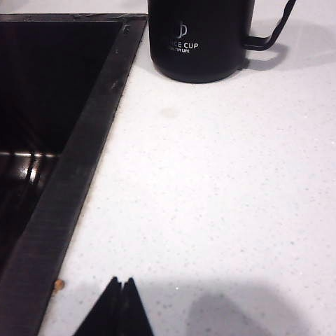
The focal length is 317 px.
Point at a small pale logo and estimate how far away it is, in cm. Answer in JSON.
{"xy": [183, 46], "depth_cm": 24.4}
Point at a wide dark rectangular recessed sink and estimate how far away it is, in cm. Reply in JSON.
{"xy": [72, 182], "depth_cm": 18.6}
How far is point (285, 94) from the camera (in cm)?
24.9
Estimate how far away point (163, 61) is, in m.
0.266
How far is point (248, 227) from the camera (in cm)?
16.4
